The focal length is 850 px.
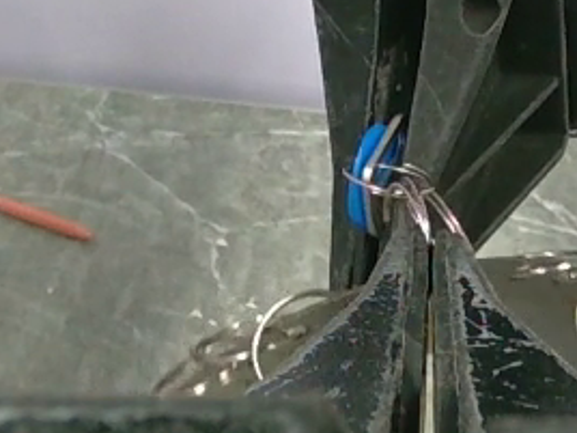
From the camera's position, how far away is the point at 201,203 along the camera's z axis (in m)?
0.765

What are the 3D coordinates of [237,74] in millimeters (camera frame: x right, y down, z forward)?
(-52, -152, 913)

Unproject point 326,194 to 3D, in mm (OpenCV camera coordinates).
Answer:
(35, -20, 768)

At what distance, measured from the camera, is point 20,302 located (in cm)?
68.6

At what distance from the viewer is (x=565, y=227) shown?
0.730m

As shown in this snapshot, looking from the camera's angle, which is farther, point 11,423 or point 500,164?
point 500,164

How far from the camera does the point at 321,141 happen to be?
2.719 feet

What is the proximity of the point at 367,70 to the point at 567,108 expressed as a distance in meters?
0.061

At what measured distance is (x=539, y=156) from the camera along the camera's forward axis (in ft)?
0.687

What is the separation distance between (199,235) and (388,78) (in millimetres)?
565

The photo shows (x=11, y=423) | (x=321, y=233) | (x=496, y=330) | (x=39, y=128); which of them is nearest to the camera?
(x=11, y=423)

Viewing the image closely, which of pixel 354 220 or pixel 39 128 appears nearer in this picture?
pixel 354 220

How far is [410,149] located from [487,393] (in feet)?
0.328

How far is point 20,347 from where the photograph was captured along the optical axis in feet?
2.149

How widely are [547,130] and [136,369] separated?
478 millimetres

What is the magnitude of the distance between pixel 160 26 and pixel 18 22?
151mm

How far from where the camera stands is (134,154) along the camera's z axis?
816 mm

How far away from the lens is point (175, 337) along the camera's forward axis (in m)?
0.656

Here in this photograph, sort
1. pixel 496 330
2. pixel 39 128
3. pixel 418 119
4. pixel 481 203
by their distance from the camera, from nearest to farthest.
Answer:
pixel 496 330 < pixel 418 119 < pixel 481 203 < pixel 39 128

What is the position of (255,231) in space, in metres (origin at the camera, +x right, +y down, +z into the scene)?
(-0.026, 0.012, 0.735)

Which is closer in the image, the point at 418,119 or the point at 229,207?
the point at 418,119

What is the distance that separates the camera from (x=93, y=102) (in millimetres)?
879

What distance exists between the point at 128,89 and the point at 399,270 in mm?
868
